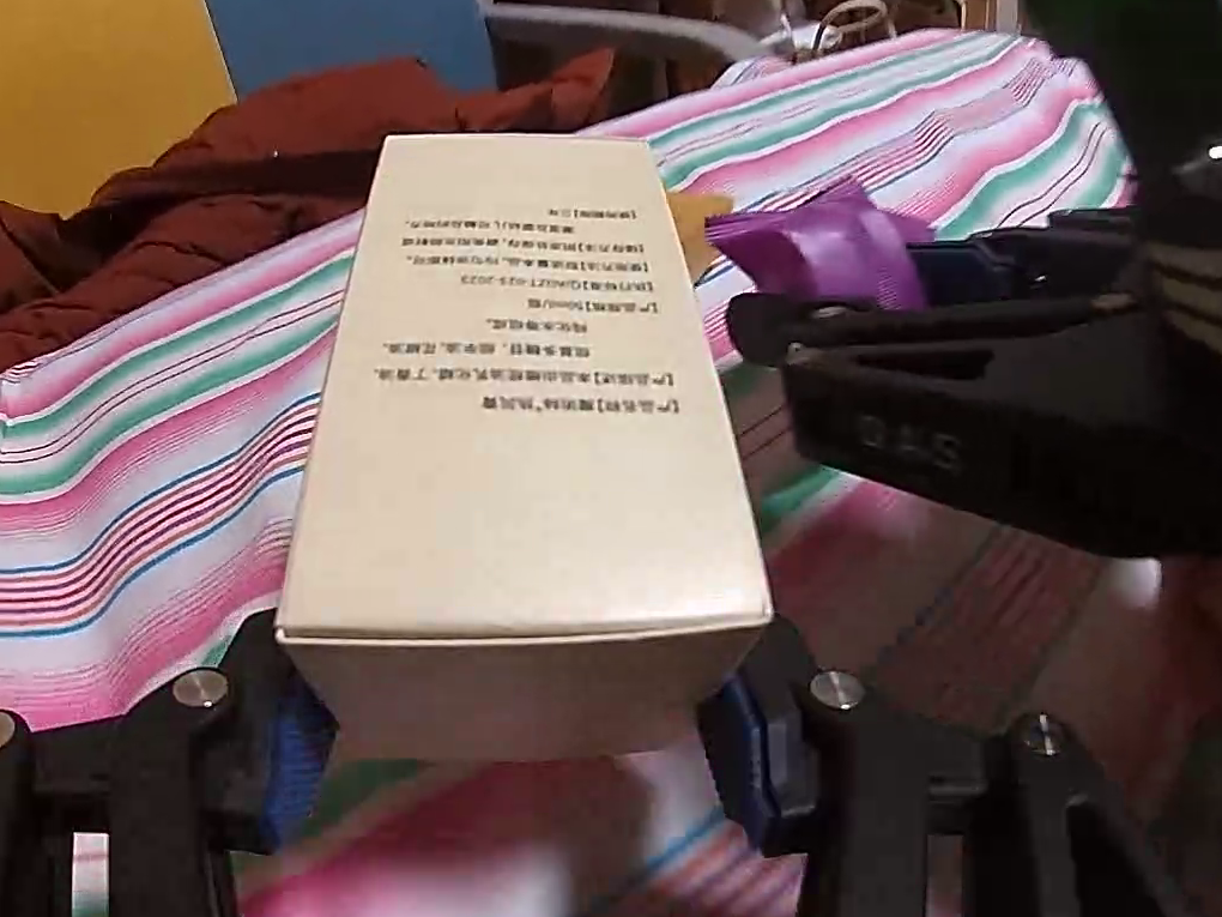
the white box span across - 5 cm.
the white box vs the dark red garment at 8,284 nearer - The white box.
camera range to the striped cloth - 21 cm.
